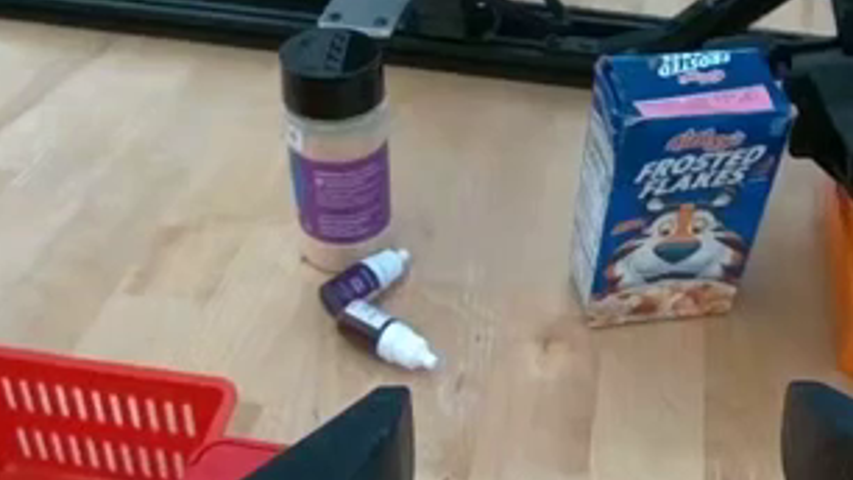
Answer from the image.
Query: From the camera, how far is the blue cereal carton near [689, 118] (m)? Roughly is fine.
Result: 0.35
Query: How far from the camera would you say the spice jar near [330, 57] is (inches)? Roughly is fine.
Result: 15
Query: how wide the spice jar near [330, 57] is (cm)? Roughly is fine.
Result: 4
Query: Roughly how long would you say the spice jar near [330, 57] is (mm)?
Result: 112
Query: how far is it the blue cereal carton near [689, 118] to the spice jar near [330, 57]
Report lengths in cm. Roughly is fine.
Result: 15
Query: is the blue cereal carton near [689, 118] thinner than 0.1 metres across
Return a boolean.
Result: true
